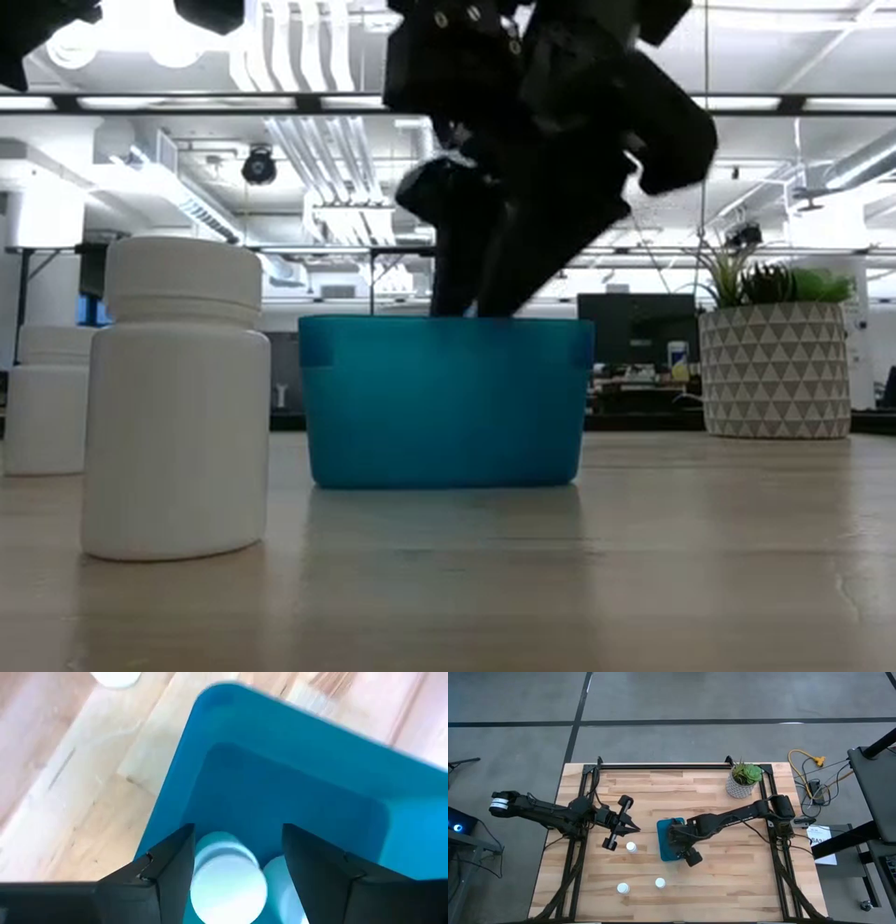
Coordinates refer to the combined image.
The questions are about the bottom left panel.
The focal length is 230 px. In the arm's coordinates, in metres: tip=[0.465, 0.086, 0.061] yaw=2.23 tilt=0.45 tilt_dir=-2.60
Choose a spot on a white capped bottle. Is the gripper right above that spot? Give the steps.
White capped bottle: at (227, 881)
Going straight down, the gripper lands at: (231, 828)
Error right in the image ≈ -0.009 m
Error up in the image ≈ -0.018 m
Image right, in the arm's axes = (cos(yaw), sin(yaw)) = (cos(2.23), sin(2.23)) = (-0.612, 0.790)
Image up, in the arm's axes = (-sin(yaw), cos(yaw)) = (-0.790, -0.612)
Move = error right * image right + error up * image up = -0.009 * (-0.612, 0.790) + (-0.018) * (-0.790, -0.612) = (0.020, 0.004) m
Goal = tip + move = (0.465, 0.086) + (0.020, 0.004) = (0.485, 0.090) m
Length of the move = sqrt(0.020^2 + 0.004^2) = 0.02040 m
Lined up (within 0.02 m)? 0.02040 >= 0.02, so no
